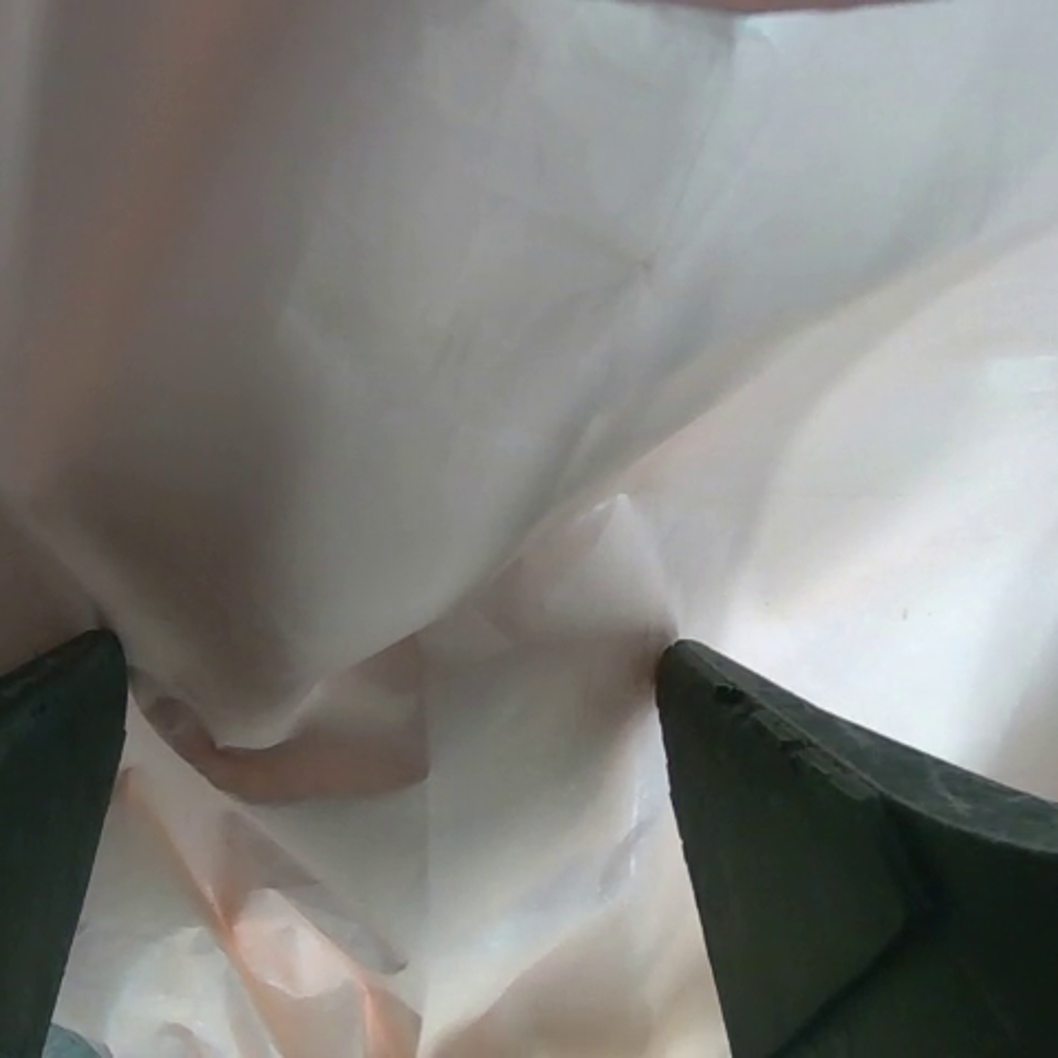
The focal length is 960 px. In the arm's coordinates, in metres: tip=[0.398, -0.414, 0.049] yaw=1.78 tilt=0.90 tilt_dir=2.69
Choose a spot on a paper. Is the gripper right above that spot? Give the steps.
Paper: pixel (411, 351)
Where the gripper would land: (384, 649)
Offset right in the picture ≈ -0.008 m (measured parallel to the ground, though from here the point appears right of the landing spot)
Offset up in the picture ≈ 0.046 m
Picture right, in the arm's axes = (cos(yaw), sin(yaw)) = (cos(1.78), sin(1.78)) = (-0.208, 0.978)
Picture up, in the arm's axes = (-sin(yaw), cos(yaw)) = (-0.978, -0.208)
Move = offset right · picture right + offset up · picture up = -0.008 · (-0.208, 0.978) + 0.046 · (-0.978, -0.208) = (-0.043, -0.017) m
Goal = tip + move = (0.398, -0.414) + (-0.043, -0.017) = (0.355, -0.431) m
Length of the move = √((-0.043)² + (-0.017)²) = 0.046 m
Lined up (within 0.02 m)? 0.046 ≥ 0.02, so no
